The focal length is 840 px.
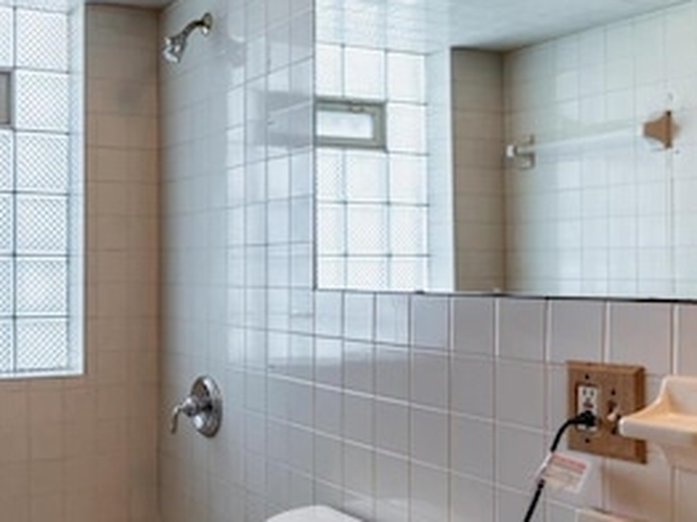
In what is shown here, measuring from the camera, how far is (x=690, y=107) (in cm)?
132

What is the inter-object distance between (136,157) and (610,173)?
172 cm

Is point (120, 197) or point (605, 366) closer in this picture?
point (605, 366)

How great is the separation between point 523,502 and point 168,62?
185 centimetres

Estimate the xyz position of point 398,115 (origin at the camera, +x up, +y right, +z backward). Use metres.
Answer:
(0.31, 0.09, -1.88)

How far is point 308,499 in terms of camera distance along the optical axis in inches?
80.2

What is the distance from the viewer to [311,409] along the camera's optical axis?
2.03 meters

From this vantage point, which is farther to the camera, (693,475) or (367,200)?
(367,200)

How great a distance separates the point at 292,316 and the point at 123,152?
39.0 inches

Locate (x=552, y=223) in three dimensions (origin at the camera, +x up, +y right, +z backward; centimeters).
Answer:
(6, 33, -152)

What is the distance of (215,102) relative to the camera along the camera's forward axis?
2468mm

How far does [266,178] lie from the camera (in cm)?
224

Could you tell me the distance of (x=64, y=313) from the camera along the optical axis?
8.95 ft

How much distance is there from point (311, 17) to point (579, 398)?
115 centimetres

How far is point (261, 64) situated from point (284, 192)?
14.6 inches

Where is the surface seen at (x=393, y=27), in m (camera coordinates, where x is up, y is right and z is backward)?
(0.50, 0.08, -1.88)

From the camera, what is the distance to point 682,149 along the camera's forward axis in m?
1.33

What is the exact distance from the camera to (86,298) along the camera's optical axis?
2.63 m

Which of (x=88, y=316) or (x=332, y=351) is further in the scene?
(x=88, y=316)

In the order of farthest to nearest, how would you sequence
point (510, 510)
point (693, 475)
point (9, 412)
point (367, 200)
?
point (9, 412) > point (367, 200) > point (510, 510) > point (693, 475)

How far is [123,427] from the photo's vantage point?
8.82ft

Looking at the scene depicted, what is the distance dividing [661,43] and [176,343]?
5.69 feet

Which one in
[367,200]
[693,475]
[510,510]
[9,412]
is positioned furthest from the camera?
[9,412]
